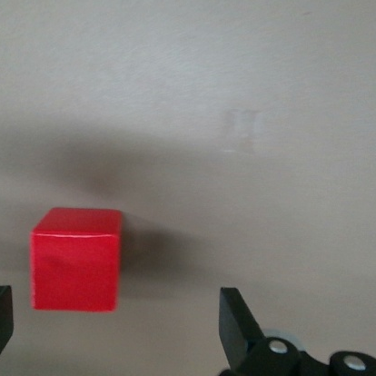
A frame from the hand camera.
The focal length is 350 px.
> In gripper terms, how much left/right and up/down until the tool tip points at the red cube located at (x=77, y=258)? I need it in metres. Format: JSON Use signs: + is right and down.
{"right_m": -0.022, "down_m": -0.011}
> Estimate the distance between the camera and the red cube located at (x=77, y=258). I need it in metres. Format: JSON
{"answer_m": 0.181}
